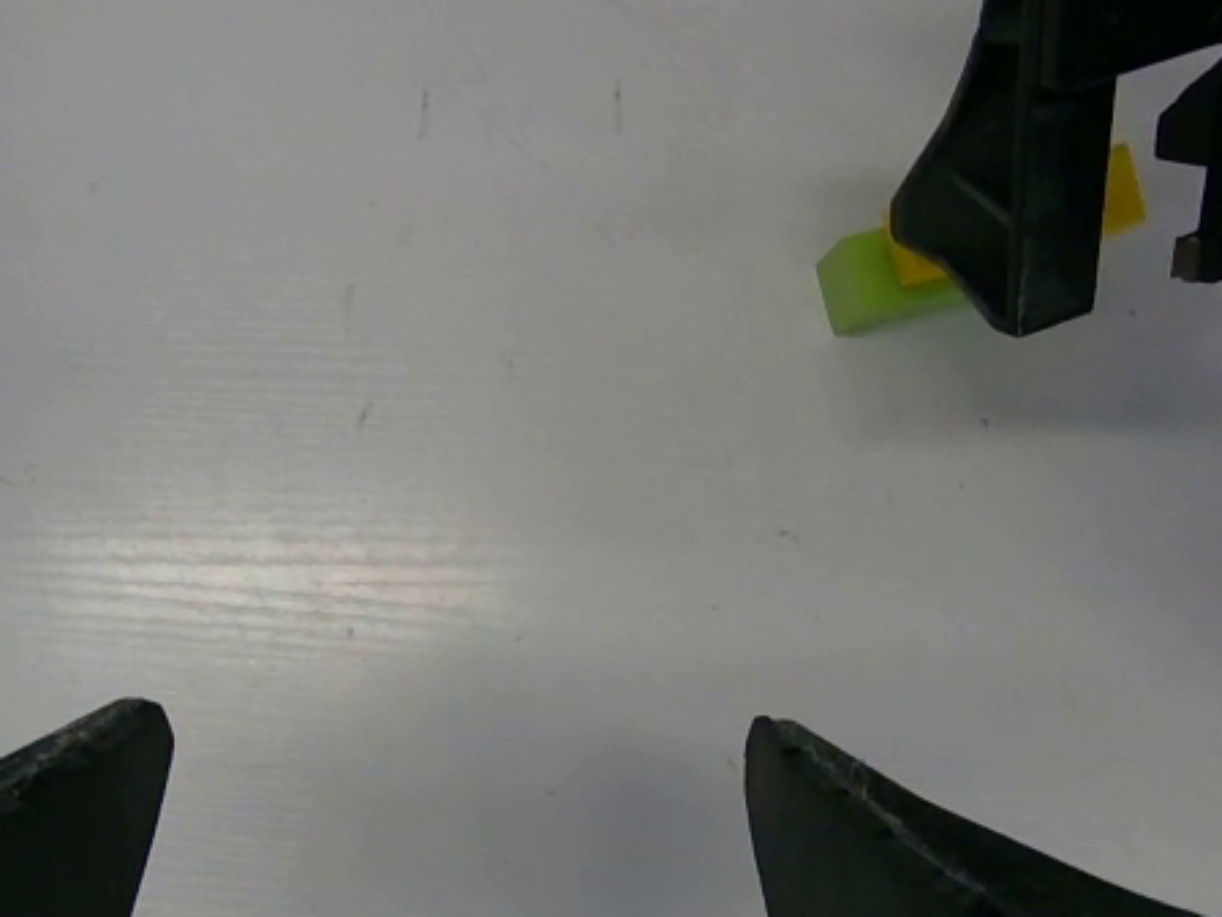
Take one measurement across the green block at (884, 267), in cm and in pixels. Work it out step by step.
Real size ≈ 2.8 cm
Endpoints: (874, 229), (899, 318)
Apparent size = sqrt((899 - 874)^2 + (318 - 229)^2) = 92 px
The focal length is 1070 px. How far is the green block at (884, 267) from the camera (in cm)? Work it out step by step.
Distance from the camera = focal length * real size / apparent size = 1070 * 2.8 / 92 = 32.6 cm
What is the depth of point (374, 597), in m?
0.346
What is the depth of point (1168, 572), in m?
0.358
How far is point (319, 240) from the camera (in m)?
0.349
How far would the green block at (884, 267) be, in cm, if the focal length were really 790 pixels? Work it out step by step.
Distance from the camera = focal length * real size / apparent size = 790 * 2.8 / 92 = 24.0 cm
